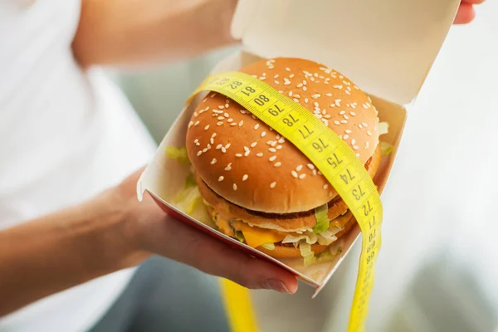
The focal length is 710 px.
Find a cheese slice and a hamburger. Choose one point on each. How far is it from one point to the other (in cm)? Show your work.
Cheese slice: pixel (259, 235), depth ≈ 38.6 cm
Hamburger: pixel (274, 166), depth ≈ 36.8 cm
Gap across the image ≈ 3.8 cm
Depth gap = 38.6 − 36.8 = 1.8 cm
Total distance = √(gap across the image² + depth gap²) = √(3.8² + 1.8²) = 4.2 cm
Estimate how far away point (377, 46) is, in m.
0.435
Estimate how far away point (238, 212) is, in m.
0.386
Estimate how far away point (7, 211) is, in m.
0.442
